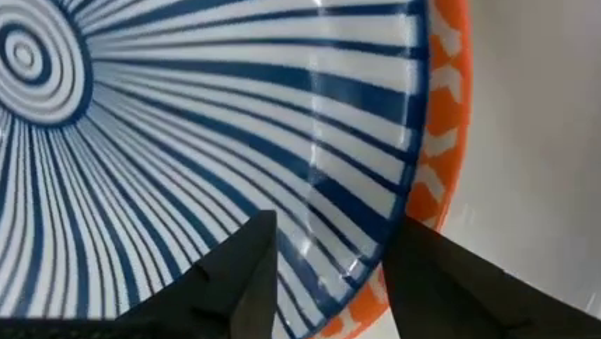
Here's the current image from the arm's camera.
[request] Find the real distance, not the image one, between the point at (83,42) and the point at (420,39). Spell it out.
[reply] Four inches.
[request] I want to know how far the orange-patterned plate seen at (437,167) is from the camera. Spell it out.
[reply] Four inches.
[request] What is the depth value of the point at (334,212)? Spell it out.
[reply] Four inches.
[request] Is the point at (458,318) farther from the camera than the point at (164,51), or is it the other way around?
[reply] The point at (164,51).
[request] how far is the point at (458,318) from the point at (385,34) in real life
Spell it out.
[reply] Two inches.
[request] Out of the point at (385,34) and the point at (83,42), which one is the farther away?
[reply] The point at (83,42).
[request] How far does the point at (286,112) lie from the point of view of this shot? Spell it out.
[reply] Four inches.
